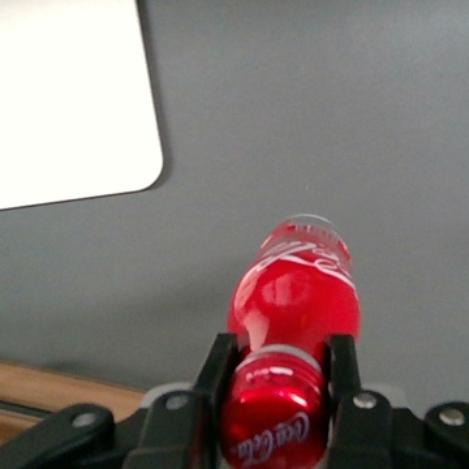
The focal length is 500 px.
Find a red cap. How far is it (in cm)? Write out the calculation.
Position in the image: (274, 413)
Edges: (222, 416), (327, 416)
Size in the image = 327 - 222 = 105 px
Actual size: about 2.5 cm
Depth = focal length * actual size / size in the image = 500 * 2.5 / 105 = 11.9 cm
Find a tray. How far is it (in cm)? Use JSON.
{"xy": [22, 87], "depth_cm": 56.7}
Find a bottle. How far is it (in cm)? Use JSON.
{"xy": [295, 298], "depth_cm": 16.9}
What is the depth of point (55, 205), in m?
0.585
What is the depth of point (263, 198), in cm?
57.6
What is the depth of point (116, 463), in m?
0.081
